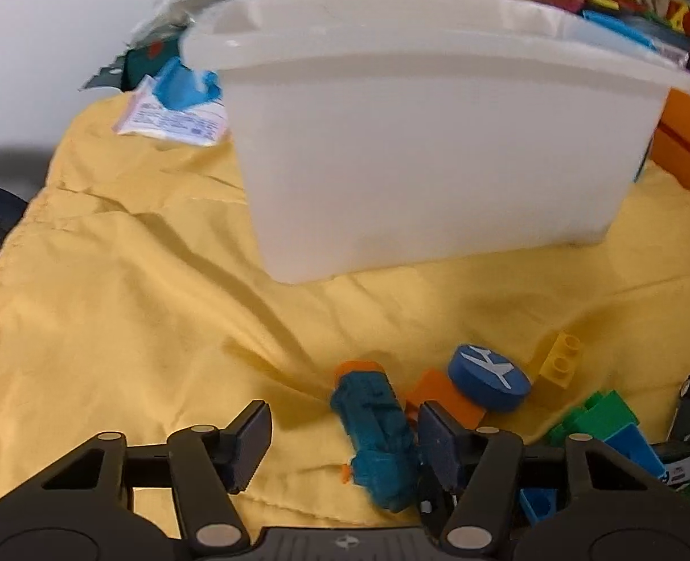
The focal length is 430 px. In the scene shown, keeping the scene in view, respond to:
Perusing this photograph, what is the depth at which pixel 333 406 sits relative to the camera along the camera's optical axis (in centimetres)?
17.2

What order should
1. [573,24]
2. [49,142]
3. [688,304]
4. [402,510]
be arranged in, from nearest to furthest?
[402,510] < [688,304] < [573,24] < [49,142]

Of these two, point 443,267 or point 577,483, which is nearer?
point 577,483

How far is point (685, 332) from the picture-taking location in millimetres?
199

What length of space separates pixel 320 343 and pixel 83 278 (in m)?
0.15

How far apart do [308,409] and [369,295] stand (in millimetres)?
76

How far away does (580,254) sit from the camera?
25.3 cm

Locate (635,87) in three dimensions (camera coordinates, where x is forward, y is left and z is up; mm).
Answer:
(168, -151, 105)

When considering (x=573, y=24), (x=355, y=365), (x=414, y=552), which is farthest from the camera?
(x=573, y=24)

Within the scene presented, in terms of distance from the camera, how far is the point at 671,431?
15.1cm

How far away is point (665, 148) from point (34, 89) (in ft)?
3.14

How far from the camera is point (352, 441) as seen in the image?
0.16 meters

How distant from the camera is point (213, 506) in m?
0.07

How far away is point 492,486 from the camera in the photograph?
0.07 metres

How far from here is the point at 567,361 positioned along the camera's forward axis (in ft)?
0.57

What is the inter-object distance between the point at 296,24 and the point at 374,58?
167 mm

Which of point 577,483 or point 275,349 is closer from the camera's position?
point 577,483

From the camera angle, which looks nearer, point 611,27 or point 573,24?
point 611,27

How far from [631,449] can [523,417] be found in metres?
0.06

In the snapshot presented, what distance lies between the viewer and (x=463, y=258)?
0.804 feet

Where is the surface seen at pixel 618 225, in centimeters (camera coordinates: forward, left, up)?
(27.8, -21.1, 4.6)

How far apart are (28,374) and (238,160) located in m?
0.17

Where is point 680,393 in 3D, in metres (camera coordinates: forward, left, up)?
(0.166, -0.177, -0.055)
